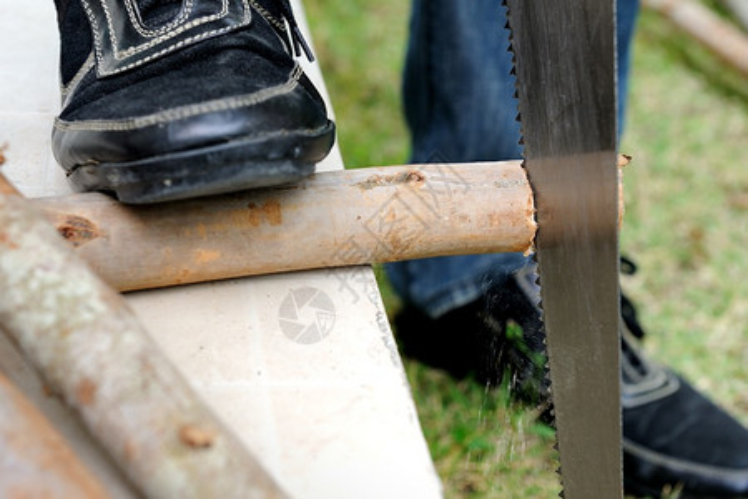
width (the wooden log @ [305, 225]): 4 centimetres
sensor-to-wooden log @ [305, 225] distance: 56 centimetres
